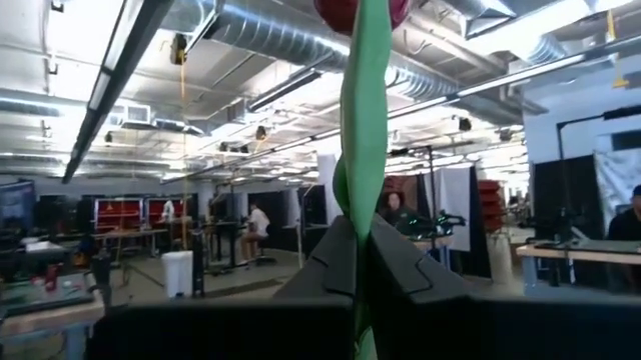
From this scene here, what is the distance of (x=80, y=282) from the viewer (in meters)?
1.887

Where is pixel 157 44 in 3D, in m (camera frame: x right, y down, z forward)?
(-1.747, -1.436, 3.463)

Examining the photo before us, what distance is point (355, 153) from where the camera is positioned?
0.288 ft

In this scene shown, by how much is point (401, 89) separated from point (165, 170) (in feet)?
13.275

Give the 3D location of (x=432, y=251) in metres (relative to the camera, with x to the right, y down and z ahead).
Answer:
(1.165, 0.768, 3.335)

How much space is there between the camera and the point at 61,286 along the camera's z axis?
1778mm

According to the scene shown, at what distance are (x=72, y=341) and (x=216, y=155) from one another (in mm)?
4354

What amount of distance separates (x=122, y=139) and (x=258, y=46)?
375.2cm

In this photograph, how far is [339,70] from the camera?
3.451 meters

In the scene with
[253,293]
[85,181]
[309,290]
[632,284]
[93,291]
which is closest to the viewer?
[309,290]

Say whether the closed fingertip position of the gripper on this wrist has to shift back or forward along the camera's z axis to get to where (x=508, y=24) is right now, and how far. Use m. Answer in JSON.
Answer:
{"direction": "forward", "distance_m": 2.316}

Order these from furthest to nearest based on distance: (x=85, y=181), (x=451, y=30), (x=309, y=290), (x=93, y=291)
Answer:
1. (x=85, y=181)
2. (x=451, y=30)
3. (x=93, y=291)
4. (x=309, y=290)

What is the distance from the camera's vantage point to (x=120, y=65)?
2.402 meters

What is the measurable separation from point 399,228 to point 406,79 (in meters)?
1.700

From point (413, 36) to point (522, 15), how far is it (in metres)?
1.272

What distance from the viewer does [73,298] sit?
5.078ft

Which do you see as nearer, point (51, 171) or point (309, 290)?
point (309, 290)

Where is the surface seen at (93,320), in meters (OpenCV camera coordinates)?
(-1.033, 0.656, 1.463)

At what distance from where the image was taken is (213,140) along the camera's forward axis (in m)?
5.591

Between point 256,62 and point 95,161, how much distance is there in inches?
131.25

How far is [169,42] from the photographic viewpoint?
3.440m

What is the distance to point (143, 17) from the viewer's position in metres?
1.827

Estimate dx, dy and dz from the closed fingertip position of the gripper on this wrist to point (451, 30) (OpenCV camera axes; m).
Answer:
(1.331, -1.517, 3.163)

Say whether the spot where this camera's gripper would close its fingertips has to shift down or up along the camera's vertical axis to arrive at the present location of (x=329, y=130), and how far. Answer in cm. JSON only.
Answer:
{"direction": "up", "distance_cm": 83.9}

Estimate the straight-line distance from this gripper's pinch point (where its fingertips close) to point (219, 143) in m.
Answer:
5.791

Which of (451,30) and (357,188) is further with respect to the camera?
(451,30)

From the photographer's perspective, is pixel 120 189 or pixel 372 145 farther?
pixel 120 189
